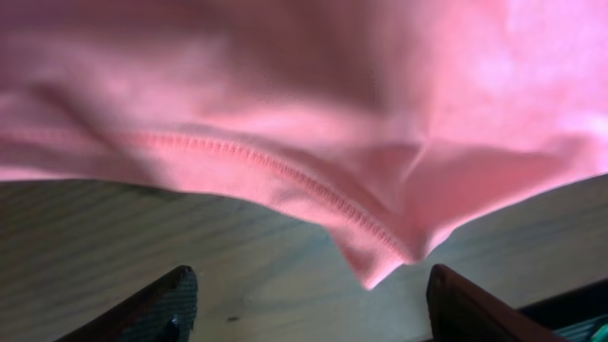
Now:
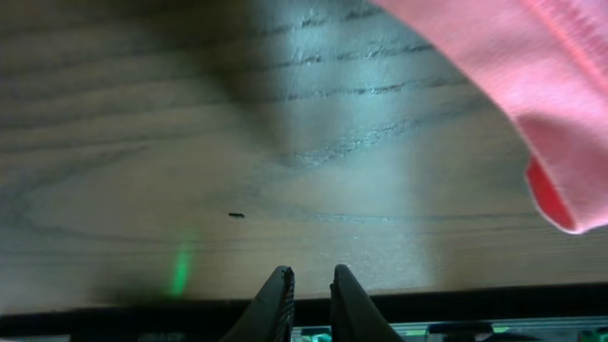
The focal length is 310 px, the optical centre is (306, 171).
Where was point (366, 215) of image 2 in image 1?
[327, 295]
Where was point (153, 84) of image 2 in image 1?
[159, 256]
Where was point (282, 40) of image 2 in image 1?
[226, 220]
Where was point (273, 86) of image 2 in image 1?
[229, 241]
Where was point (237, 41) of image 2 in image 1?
[202, 226]
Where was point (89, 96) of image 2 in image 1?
[121, 271]
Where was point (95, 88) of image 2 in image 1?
[125, 267]
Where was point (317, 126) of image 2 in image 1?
[264, 253]
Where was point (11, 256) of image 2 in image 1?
out of view
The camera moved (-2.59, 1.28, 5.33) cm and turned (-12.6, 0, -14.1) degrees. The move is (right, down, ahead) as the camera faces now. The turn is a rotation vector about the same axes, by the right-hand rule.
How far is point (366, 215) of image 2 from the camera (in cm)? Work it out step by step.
In image 1: (327, 295)
Lens distortion: small
Corrected for the turn = (327, 295) rotated by (12.6, 0, 14.1) degrees = (305, 223)
Parallax in x = 305 - 366 = -61 px
Pixels from centre = 305 - 306 = -1 px
Depth = (focal length · move right - pixels from centre · move ahead) / parallax = (310 · (-2.59) - (-1) · 5.33) / (-61) = (-802.9 - (-5.33)) / (-61) = -797.57 / (-61) = 13.1 cm
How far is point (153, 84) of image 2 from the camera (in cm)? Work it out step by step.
In image 1: (159, 256)
Lens distortion: small
Corrected for the turn = (159, 256) rotated by (12.6, 0, 14.1) degrees = (155, 149)
Parallax in y = 149 - 84 = 65 px
Pixels from centre = 149 - 171 = -22 px
Depth = (focal length · move down - pixels from centre · move ahead) / parallax = (310 · 1.28 - (-22) · 5.33) / 65 = (396.8 - (-117.26)) / 65 = 514.06 / 65 = 7.9 cm
